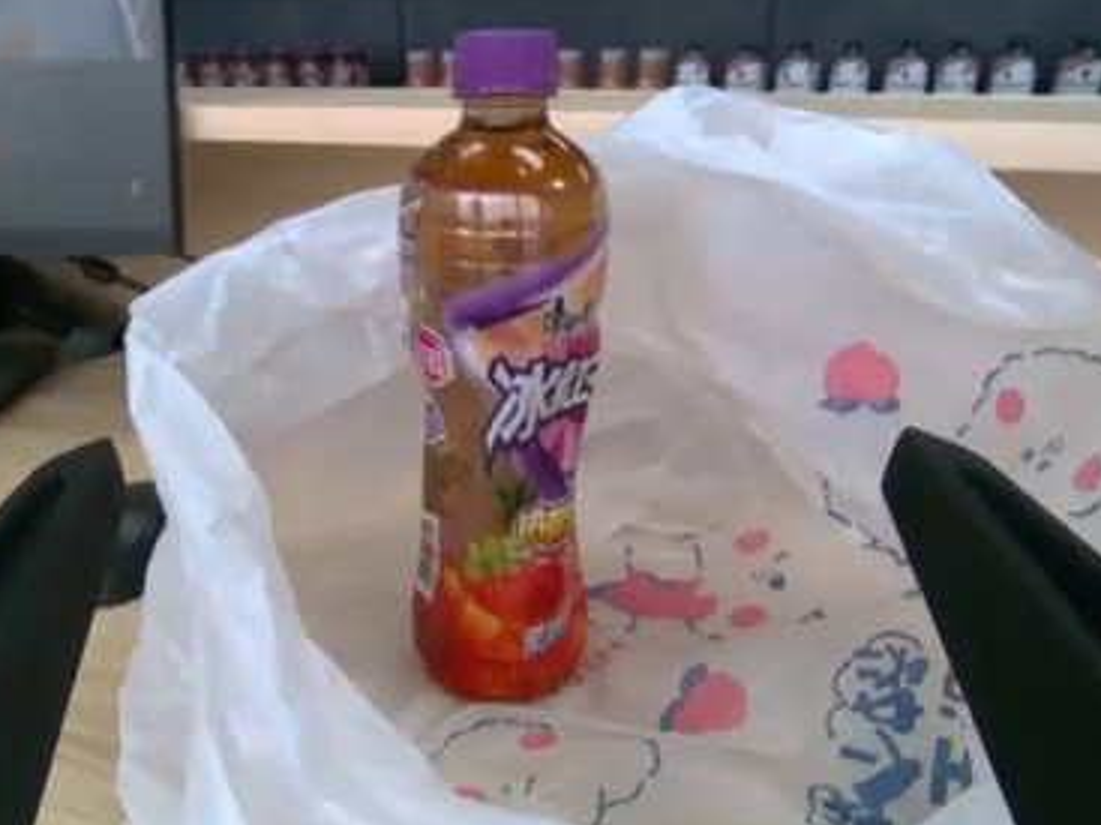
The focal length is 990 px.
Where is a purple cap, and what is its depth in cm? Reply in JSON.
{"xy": [508, 58], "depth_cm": 27.8}
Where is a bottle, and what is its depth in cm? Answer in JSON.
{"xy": [499, 217], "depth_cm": 28.4}
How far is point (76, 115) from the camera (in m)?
0.546
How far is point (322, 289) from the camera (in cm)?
38.1
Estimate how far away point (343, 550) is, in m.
0.451
